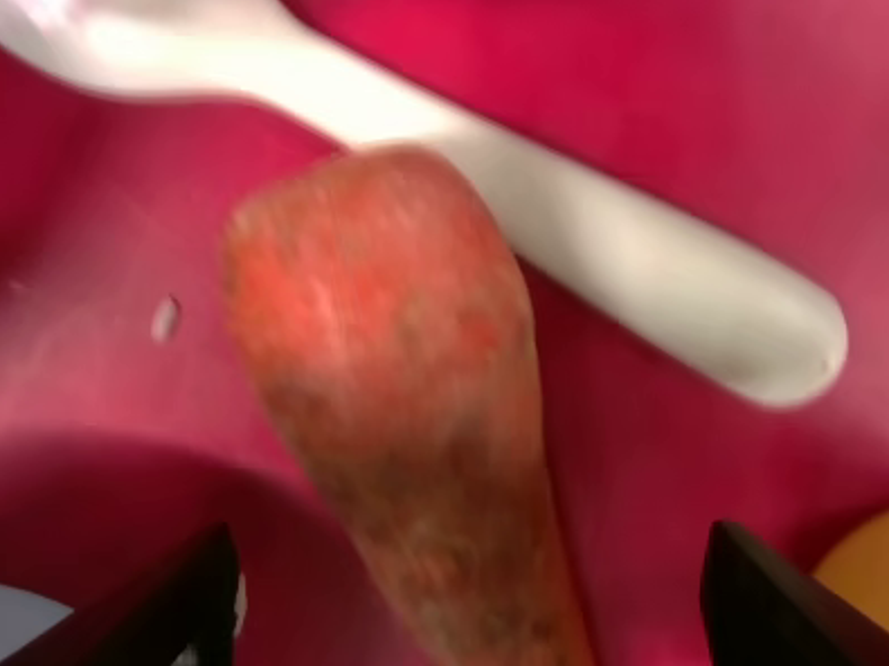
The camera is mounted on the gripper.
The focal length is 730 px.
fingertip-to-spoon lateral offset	Left: 1.5 inches
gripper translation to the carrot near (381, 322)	Left: 0.4 inches; up: 1.3 inches; forward: 0.1 inches
